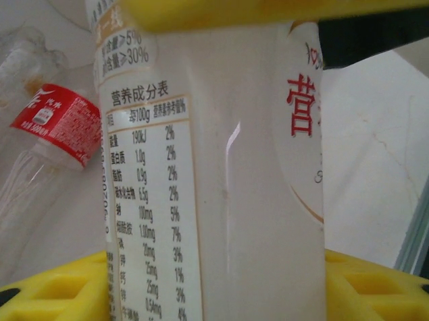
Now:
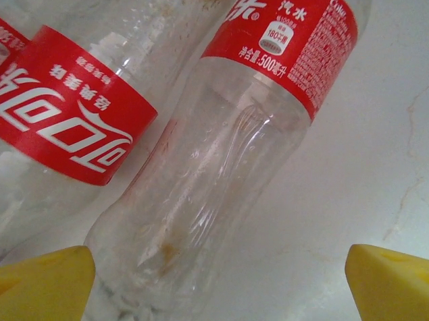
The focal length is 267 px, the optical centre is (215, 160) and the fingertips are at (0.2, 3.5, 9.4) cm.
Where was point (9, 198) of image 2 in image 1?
out of view
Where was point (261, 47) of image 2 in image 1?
[33, 121]
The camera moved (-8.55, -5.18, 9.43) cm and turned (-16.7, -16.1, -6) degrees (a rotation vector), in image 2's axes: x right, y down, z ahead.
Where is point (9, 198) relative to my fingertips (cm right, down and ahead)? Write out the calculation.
Same point in image 1: out of view, so can't triangulate
Depth ≈ 11.2 cm
Right of the camera ≈ -8.8 cm
Down from the camera ≈ 1.6 cm
Offset = (right, down, depth) - fingertips = (-8.8, 1.6, 11.2) - (0.2, 3.5, 9.4) = (-9.0, -1.9, 1.8) cm
Between the fingers? no
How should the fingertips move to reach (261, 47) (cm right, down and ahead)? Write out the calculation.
Same point in image 1: (33, 121)
Lens distortion: small
Corrected for the turn = (33, 121) rotated by (16.7, 16.1, 6) degrees = (125, 32)
Shift in x = 125 - 261 = -136 px
Pixels from centre = 125 - 215 = -90 px
Depth = (focal length * move right - pixels from centre * move ahead) / shift = (267 * (-8.55) - (-90) * 9.43) / (-136) = (-2282.85 - (-848.7)) / (-136) = -1434.15 / (-136) = 10.5 cm
Right of the camera = (x - centre x) * depth / focal length = (261 - 215) * 10.5 / 267 = 1.8 cm
Down from the camera = (y - centre y) * depth / focal length = (47 - 160) * 10.5 / 267 = -4.4 cm
Offset = (right, down, depth) - fingertips = (1.8, -4.4, 10.5) - (0.2, 3.5, 9.4) = (1.6, -7.9, 1.1) cm
Between the fingers? no
